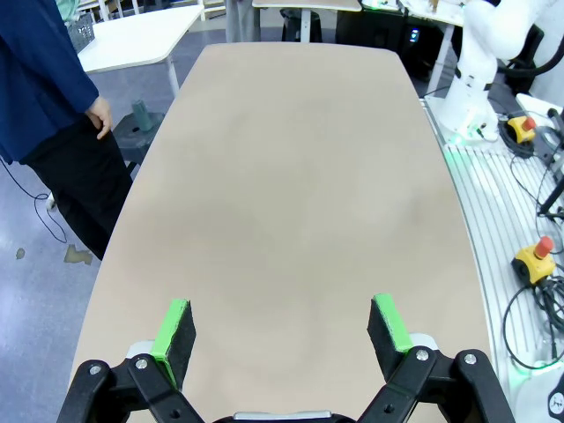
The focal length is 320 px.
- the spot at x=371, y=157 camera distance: 58 cm
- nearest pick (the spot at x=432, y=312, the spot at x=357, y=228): the spot at x=432, y=312
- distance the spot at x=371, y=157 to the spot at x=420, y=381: 54 cm
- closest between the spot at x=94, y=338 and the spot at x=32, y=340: the spot at x=94, y=338
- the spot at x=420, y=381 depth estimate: 8 cm
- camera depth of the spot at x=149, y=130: 137 cm
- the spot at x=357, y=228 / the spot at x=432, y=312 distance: 17 cm
